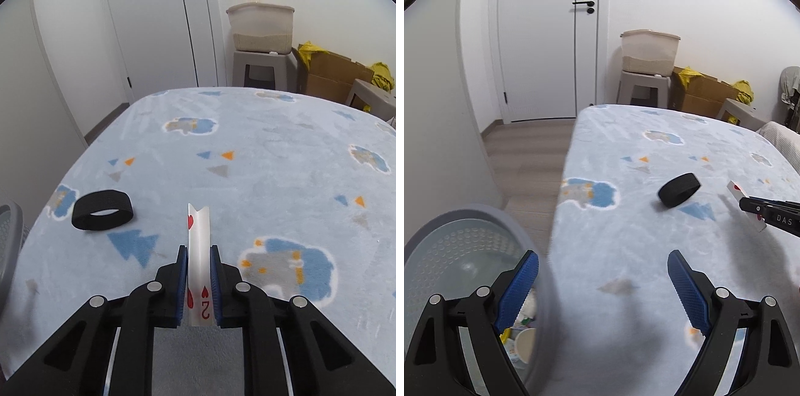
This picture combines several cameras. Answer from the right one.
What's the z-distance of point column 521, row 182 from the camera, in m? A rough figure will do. 0.93 m
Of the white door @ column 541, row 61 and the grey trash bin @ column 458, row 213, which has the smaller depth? The grey trash bin
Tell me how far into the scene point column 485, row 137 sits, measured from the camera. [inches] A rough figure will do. 52 in
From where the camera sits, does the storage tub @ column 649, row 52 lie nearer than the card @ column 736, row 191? No
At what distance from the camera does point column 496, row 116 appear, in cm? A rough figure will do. 140 cm
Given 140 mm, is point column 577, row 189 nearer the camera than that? No
